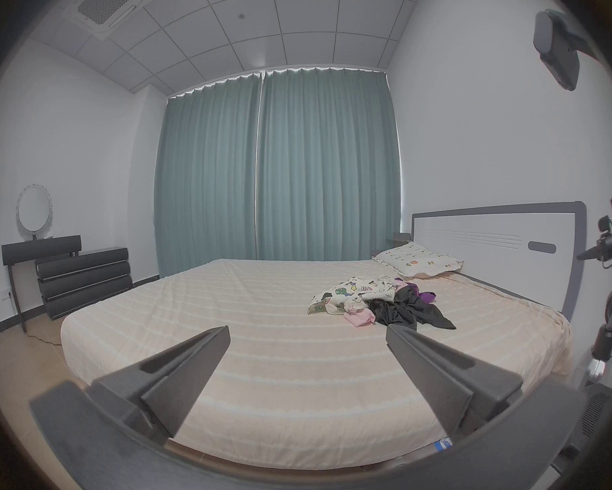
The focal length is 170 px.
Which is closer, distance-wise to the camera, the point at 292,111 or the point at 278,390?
the point at 278,390

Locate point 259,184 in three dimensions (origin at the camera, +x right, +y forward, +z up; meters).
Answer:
(-0.541, 1.897, 0.697)

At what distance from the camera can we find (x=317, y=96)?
1733 mm

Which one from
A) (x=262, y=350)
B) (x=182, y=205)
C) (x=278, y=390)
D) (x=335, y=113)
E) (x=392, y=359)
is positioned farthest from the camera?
(x=182, y=205)

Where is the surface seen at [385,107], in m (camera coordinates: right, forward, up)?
(0.996, 1.687, 1.718)

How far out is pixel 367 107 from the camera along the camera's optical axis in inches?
67.33

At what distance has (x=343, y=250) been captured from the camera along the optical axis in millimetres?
1951

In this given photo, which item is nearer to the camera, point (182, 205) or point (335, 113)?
point (335, 113)

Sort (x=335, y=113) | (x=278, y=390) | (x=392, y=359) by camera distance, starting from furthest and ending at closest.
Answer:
(x=335, y=113), (x=392, y=359), (x=278, y=390)

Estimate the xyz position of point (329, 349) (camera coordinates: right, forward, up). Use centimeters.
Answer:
(6.6, 42.9, -28.6)

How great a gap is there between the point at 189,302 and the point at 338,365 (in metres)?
0.663

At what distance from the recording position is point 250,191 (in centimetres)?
191.0

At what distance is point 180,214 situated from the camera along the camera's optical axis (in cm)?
198.3

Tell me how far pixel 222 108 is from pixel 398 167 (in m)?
2.383

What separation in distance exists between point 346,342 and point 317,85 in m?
2.633

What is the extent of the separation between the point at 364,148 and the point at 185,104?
2652 mm

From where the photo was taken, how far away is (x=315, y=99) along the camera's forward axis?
174.1 cm

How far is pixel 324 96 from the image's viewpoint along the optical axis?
1.729 meters

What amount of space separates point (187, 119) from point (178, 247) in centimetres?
185.1

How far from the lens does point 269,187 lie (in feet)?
6.238

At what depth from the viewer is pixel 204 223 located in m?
1.984

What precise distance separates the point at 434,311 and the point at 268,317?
0.626 meters

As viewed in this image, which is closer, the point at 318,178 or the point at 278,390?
the point at 278,390
